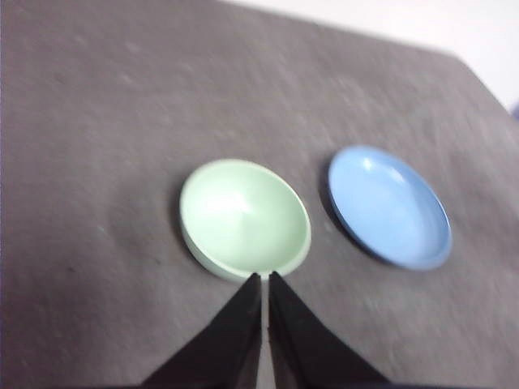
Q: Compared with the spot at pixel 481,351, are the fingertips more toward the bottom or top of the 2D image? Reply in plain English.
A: The fingertips are nearer the top of the 2D image than the spot at pixel 481,351.
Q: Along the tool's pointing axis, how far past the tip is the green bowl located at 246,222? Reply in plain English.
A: Looking down the gripper's axis, the fingertips are behind the green bowl located at 246,222 by 26.7 centimeters.
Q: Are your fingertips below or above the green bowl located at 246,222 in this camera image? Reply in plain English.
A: The fingertips appear below the green bowl located at 246,222 in the camera image.
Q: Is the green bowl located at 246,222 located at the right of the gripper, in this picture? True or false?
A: false
